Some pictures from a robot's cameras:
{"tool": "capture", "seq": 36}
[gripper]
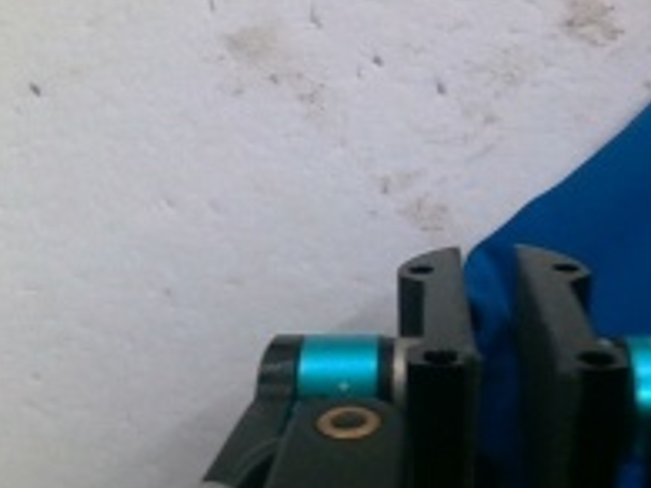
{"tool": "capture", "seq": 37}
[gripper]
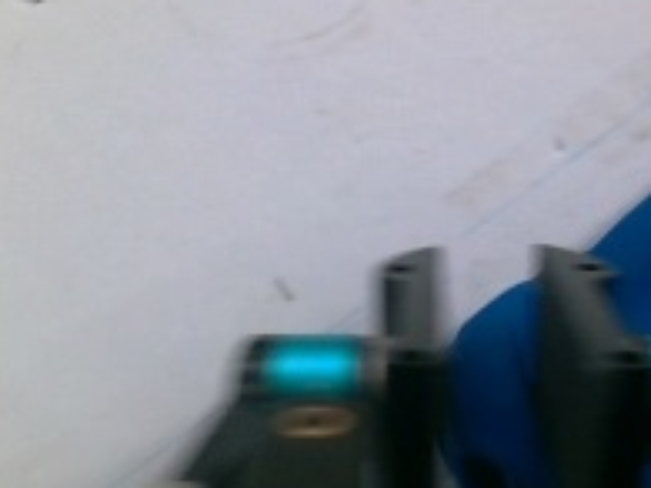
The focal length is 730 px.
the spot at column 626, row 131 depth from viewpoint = 15.2 cm
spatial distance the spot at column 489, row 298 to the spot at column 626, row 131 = 5.3 cm
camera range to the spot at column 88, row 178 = 15.4 cm
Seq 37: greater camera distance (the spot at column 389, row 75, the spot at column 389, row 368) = the spot at column 389, row 75
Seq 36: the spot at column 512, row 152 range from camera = 13.9 cm
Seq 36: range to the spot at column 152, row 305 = 11.6 cm
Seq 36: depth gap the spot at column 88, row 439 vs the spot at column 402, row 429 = 3.3 cm
